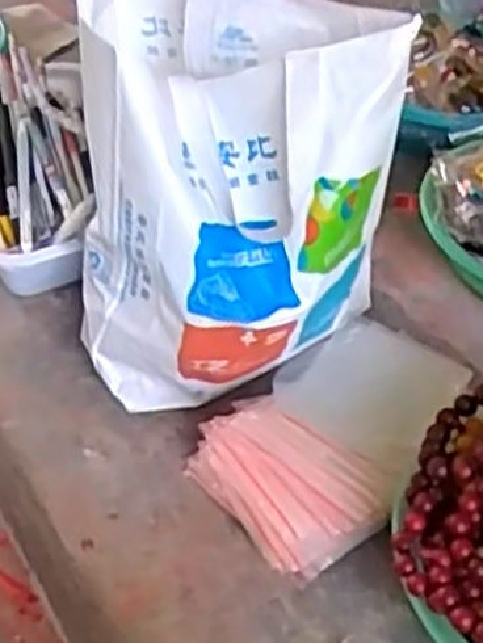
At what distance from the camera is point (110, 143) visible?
2.338 ft

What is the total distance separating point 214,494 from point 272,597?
0.301 ft

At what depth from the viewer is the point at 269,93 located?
0.724m

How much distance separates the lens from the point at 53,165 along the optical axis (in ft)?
3.056

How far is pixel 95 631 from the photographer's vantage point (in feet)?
2.459

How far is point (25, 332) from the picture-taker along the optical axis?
36.08 inches

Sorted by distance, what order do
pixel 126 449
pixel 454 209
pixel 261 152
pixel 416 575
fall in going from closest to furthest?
pixel 416 575 < pixel 261 152 < pixel 126 449 < pixel 454 209

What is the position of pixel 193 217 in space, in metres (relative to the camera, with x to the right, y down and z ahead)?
(-0.034, -0.075, 0.715)

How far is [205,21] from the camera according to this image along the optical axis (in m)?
0.757

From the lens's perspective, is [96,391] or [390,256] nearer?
[96,391]

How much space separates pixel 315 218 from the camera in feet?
2.399

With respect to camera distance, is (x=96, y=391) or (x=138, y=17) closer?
(x=138, y=17)

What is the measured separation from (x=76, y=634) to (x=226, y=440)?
197mm

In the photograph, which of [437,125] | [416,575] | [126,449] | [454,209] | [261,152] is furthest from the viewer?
[437,125]

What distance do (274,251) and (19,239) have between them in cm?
28.3

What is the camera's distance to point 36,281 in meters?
0.930

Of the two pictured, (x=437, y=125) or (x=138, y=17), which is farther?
(x=437, y=125)

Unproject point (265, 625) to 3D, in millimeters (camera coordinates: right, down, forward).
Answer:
(17, 212, 729)

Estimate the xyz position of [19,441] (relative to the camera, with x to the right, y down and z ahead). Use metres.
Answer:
(-0.182, 0.097, 0.826)

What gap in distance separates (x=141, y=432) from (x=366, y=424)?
18.5 centimetres

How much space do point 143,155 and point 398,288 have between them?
0.371 meters

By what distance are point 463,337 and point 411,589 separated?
329mm

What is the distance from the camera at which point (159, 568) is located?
75.6 centimetres
